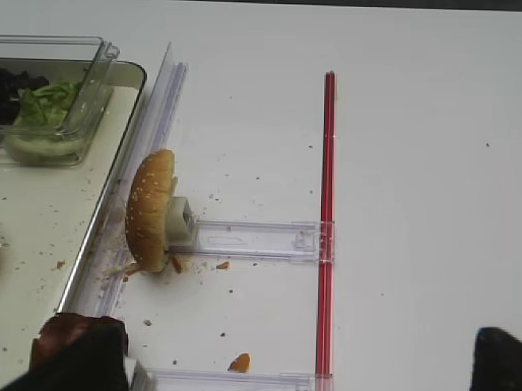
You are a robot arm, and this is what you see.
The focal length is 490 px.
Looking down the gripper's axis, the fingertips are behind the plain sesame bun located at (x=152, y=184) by 9.1 inches.
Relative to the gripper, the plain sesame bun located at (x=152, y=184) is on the left.
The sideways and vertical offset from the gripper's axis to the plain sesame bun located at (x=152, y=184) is 3.9 inches left and 1.0 inches down.
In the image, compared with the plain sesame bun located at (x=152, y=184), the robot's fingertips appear lower.
